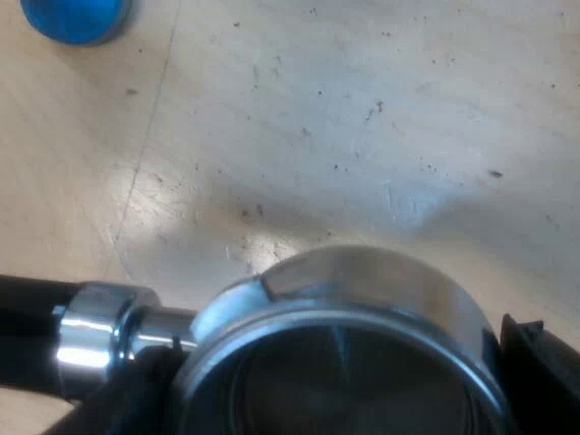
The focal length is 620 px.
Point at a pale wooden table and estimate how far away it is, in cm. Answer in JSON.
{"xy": [407, 122], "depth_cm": 24.3}
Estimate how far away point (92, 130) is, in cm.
28.3
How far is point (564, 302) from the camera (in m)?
0.234
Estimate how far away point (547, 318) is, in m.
0.236
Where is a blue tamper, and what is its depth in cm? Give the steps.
Location: (76, 18)
Opposite edges: (29, 22), (126, 22)
Size in the image = 126 - 29 = 97 px
Real size ≈ 4.1 cm
Depth = focal length × real size / size in the image = 620 × 4.1 / 97 = 26.2 cm
